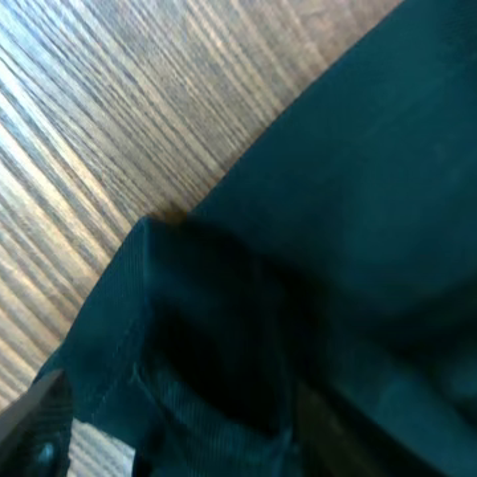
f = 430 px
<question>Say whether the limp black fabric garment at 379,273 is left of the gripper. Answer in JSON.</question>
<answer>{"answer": false}</answer>
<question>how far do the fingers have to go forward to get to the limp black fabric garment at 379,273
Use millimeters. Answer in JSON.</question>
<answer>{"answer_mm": 44}</answer>
